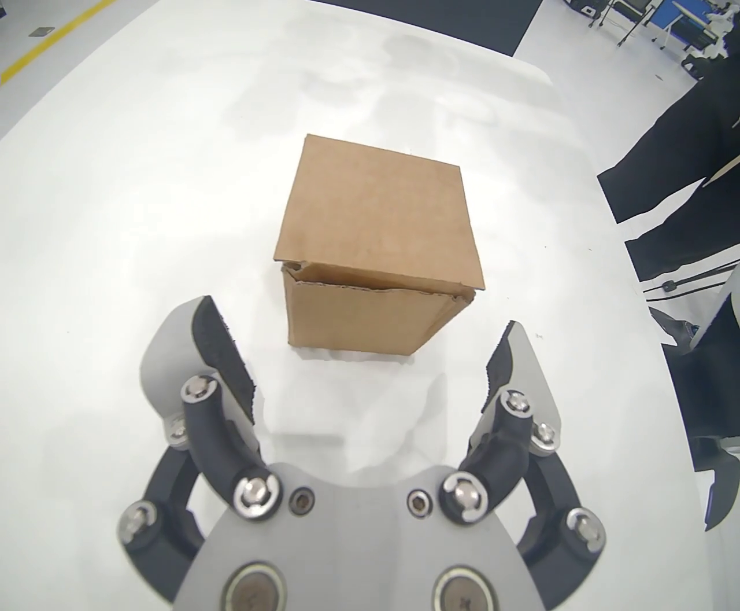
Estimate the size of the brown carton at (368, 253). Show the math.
Physical size ≈ 7.9 cm
Edge pixels: (280, 235), (482, 277)
Size in the image = √((482 − 280)² + (277 − 235)²) = 206 px
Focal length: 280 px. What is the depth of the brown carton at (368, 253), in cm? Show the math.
Depth = focal length × physical size / size in the image = 280 × 7.9 / 206 = 10.7 cm
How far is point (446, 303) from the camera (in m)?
0.117
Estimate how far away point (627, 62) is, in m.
3.073
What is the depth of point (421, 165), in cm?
13.7
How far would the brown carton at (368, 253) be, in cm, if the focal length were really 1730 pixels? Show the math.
Depth = focal length × physical size / size in the image = 1730 × 7.9 / 206 = 66.3 cm
